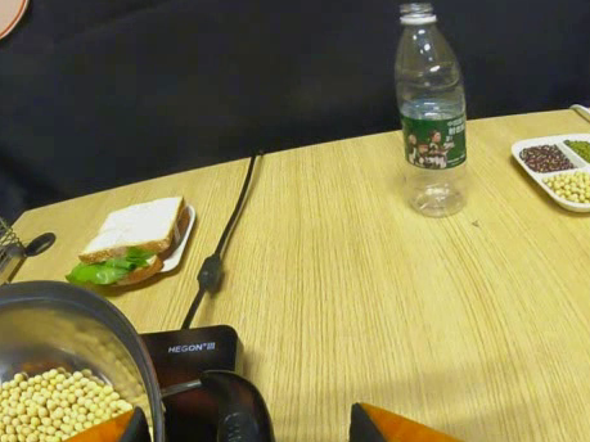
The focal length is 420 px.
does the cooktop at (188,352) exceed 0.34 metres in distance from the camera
Nope.

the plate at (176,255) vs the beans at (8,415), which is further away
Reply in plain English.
Probably the plate.

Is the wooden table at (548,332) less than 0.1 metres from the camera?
Nope.

